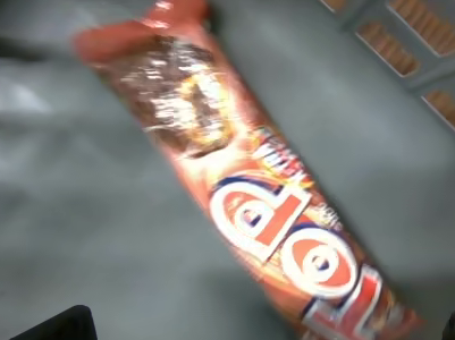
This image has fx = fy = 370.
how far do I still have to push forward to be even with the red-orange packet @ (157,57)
About 7.2 cm
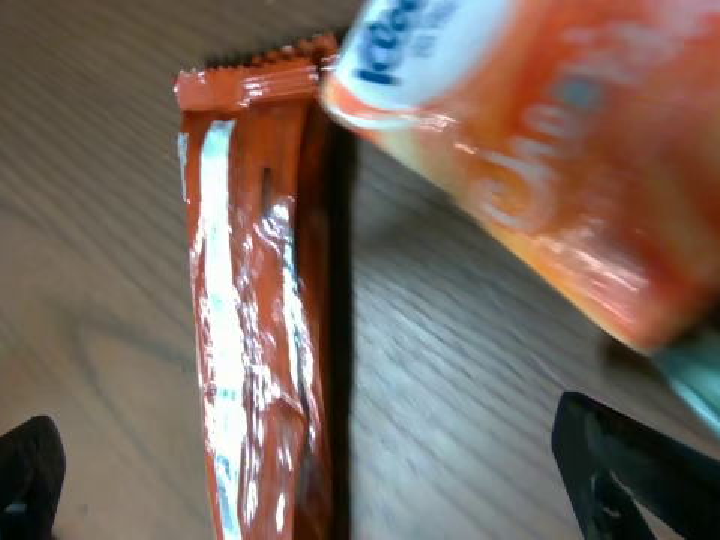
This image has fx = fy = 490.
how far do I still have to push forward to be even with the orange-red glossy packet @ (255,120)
About 5.4 cm
